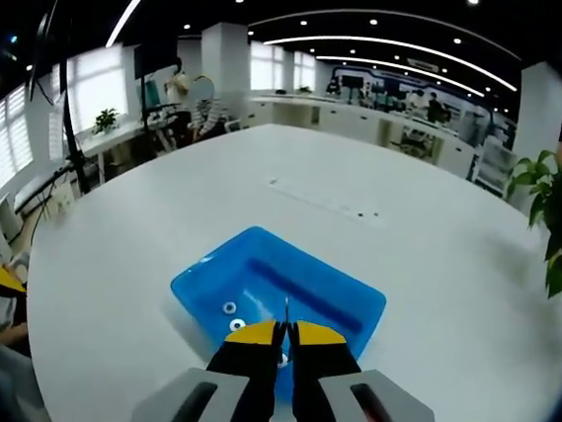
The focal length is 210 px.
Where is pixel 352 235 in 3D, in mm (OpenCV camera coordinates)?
(112, 39, 315)

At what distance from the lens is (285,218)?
35.0 cm

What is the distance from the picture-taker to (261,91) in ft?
14.80

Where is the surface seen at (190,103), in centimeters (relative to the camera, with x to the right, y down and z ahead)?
(-91.5, -109.3, 177.0)

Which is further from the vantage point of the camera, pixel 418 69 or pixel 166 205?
pixel 418 69

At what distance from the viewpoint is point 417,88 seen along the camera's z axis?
3.43 meters

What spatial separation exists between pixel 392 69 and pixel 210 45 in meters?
4.25

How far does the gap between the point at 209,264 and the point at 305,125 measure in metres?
3.80

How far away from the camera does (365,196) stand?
423 millimetres

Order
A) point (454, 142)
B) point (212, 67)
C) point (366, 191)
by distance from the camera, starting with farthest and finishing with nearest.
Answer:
point (212, 67), point (454, 142), point (366, 191)

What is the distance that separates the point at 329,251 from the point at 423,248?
16.9cm

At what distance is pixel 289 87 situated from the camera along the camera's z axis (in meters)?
5.11

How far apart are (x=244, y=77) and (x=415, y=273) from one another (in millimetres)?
4475

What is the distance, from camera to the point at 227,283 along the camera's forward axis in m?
0.23

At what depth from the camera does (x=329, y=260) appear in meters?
0.27

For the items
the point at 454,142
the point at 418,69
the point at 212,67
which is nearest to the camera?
the point at 454,142

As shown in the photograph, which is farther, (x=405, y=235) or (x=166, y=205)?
(x=166, y=205)

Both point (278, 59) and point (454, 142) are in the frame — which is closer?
point (454, 142)

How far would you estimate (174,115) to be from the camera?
1854 millimetres

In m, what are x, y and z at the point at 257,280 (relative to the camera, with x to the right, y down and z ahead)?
(-0.029, 0.083, 0.241)

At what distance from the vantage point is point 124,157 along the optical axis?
212.6 cm

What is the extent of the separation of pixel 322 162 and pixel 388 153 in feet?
1.09

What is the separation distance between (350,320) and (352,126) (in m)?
2.46
